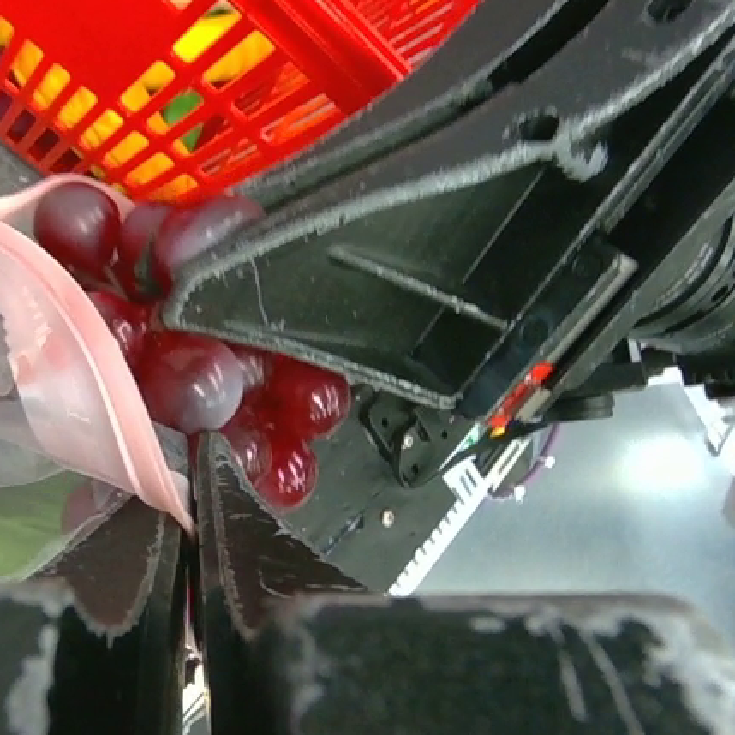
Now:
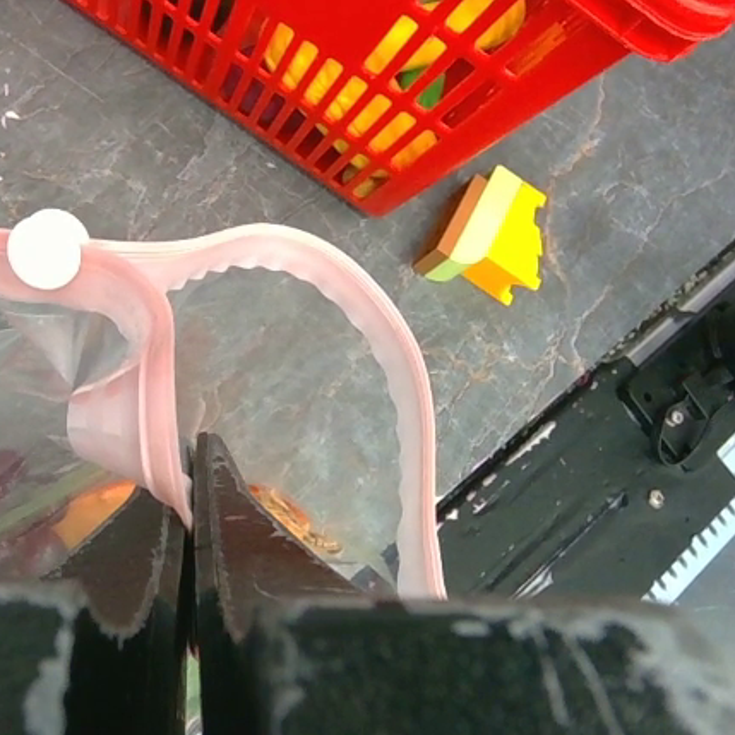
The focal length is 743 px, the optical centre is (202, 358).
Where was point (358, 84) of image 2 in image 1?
[114, 117]
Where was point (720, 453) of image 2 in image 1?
[441, 470]
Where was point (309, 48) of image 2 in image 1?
[60, 72]
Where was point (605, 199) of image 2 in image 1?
hidden
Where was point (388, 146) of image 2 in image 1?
[146, 181]
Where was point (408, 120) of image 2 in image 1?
[166, 161]
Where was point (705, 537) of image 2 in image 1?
[425, 547]
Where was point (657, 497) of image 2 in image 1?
[388, 517]
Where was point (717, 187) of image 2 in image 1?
hidden
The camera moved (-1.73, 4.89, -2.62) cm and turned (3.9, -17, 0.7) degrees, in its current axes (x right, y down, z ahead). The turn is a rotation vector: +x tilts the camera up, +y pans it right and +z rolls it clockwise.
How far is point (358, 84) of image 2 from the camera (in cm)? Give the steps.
Match in image 1: (114, 117)
Lens distortion: small
With the camera's turn undone = (114, 117) rotated by (-3.9, 17, -0.7) degrees = (333, 170)
Shift in y = 170 - 84 = 86 px
Pixels from centre = 170 - 358 = -188 px
Depth = (focal length · move down - pixels from centre · move ahead) / shift = (743 · 4.89 - (-188) · (-2.62)) / 86 = (3633.27 - 492.56) / 86 = 3140.71 / 86 = 36.5 cm
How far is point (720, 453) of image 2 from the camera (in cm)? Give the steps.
Match in image 1: (441, 470)
Lens distortion: small
With the camera's turn undone = (441, 470) rotated by (-3.9, 17, -0.7) degrees = (727, 540)
Shift in y = 540 - 453 = 87 px
Pixels from centre = 540 - 358 = 182 px
Depth = (focal length · move down - pixels from centre · move ahead) / shift = (743 · 4.89 - 182 · (-2.62)) / 87 = (3633.27 - (-476.84)) / 87 = 4110.11 / 87 = 47.2 cm
